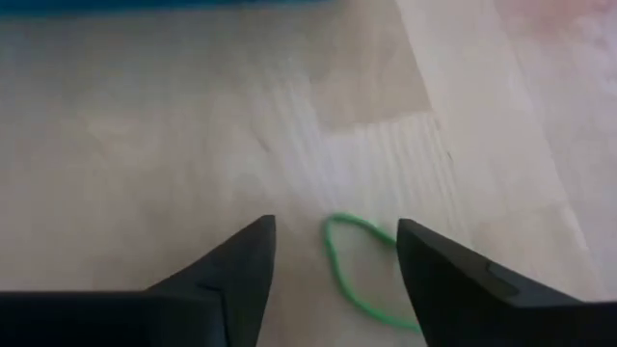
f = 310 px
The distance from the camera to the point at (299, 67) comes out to 129mm.
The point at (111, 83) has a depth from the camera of 120mm.
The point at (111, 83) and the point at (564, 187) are 188mm apart.
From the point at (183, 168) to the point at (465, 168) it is 111mm.
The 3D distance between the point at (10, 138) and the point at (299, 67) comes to 110mm.
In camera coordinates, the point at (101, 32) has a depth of 124mm.
